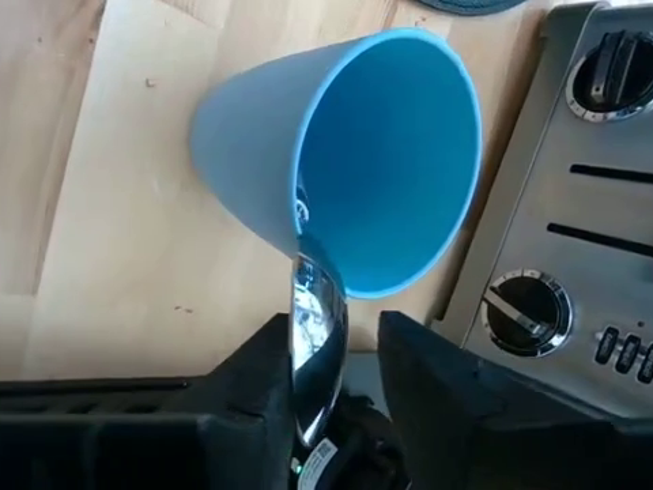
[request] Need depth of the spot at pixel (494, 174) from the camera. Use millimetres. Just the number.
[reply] 341
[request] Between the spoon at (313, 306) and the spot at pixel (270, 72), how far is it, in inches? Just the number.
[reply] 3.5
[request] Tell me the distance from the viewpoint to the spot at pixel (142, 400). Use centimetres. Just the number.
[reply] 19.1
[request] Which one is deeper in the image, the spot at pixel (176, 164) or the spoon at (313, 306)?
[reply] spot at pixel (176, 164)
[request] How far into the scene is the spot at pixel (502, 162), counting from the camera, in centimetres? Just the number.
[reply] 32.4
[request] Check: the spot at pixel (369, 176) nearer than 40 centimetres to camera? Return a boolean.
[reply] true
